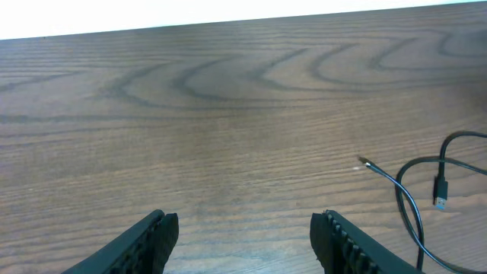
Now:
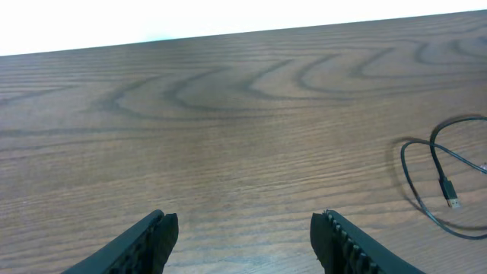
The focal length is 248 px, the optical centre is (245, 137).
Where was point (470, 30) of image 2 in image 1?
out of view
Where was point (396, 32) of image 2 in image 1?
[418, 21]
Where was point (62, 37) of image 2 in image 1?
[68, 20]
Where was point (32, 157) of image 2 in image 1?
[38, 143]
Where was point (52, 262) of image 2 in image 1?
[59, 250]
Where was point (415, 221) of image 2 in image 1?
[432, 221]
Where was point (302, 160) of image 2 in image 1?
[315, 154]
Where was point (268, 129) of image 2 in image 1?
[281, 120]
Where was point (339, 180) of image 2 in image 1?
[353, 176]
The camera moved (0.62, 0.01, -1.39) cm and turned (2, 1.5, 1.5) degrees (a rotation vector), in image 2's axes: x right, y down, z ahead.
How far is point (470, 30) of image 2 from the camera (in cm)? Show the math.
In image 1: out of view, so can't triangulate
Estimated depth ≈ 49.2 cm
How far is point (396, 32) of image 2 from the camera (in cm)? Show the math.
In image 1: (418, 21)
Lens distortion: small
Corrected for the turn = (418, 21) rotated by (-2, -1.5, -1.5) degrees = (403, 29)
Shift in x = 403 - 396 = 7 px, too small to triangulate
Estimated depth ≈ 46.6 cm
